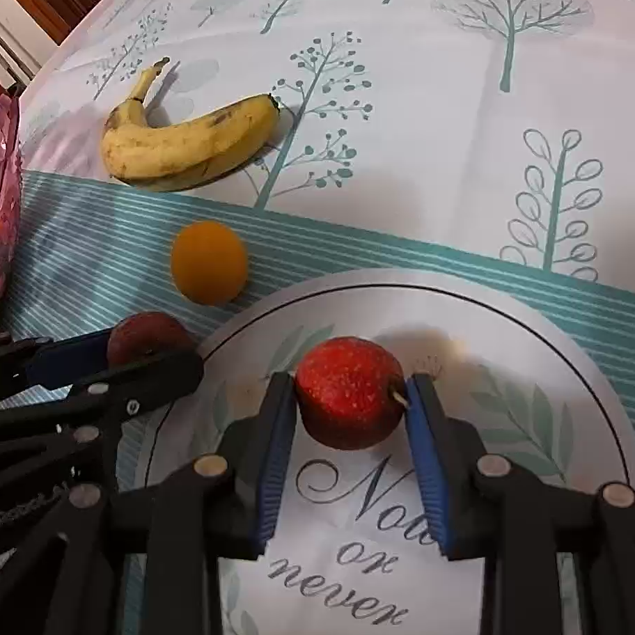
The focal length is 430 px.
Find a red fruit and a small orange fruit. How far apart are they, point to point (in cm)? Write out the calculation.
Red fruit: at (346, 380), depth ≈ 11.0 cm
Small orange fruit: at (207, 251), depth ≈ 16.0 cm
Difference across the image ≈ 6.6 cm
Depth difference = 16.0 - 11.0 = 5.0 cm
Distance = √(difference across the image² + depth difference²) = √(6.6² + 5.0²) = 8.3 cm
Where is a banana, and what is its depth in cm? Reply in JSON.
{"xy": [187, 154], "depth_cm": 19.0}
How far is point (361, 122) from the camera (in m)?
0.198
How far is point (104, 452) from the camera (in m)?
0.088
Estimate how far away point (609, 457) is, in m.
0.115
